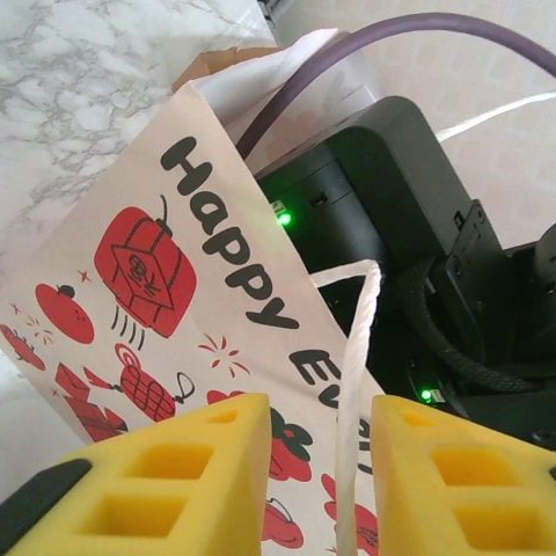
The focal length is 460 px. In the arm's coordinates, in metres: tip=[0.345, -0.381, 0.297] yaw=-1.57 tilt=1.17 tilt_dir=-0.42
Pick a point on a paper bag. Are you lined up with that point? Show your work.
Paper bag: pixel (169, 301)
Spot straight below the gripper: (8, 473)
Error right in the picture ≈ -0.002 m
Error up in the picture ≈ 0.053 m
Picture right, in the arm's axes = (cos(yaw), sin(yaw)) = (cos(-1.57), sin(-1.57)) = (0.001, -1.000)
Picture up, in the arm's axes = (-sin(yaw), cos(yaw)) = (1.000, 0.001)
Move = error right × picture right + error up × picture up = -0.002 × (0.001, -1.000) + 0.053 × (1.000, 0.001) = (0.053, 0.002) m
New position = tip + move = (0.345, -0.381) + (0.053, 0.002) = (0.398, -0.379) m
Length of the move = √(0.053² + 0.002²) = 0.053 m
Lined up (within 0.02 m)? 0.053 ≥ 0.02, so no
